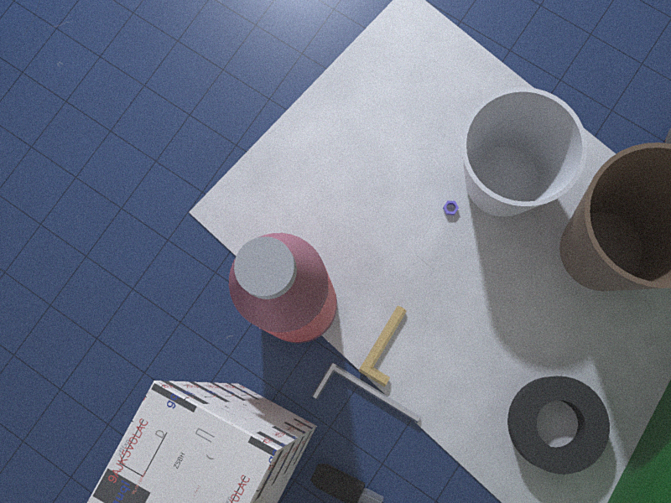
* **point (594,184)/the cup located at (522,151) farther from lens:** The cup located at (522,151)
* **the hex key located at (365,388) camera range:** 52.4 centimetres
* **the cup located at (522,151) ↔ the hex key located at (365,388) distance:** 20.6 centimetres
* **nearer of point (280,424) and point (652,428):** Point (280,424)
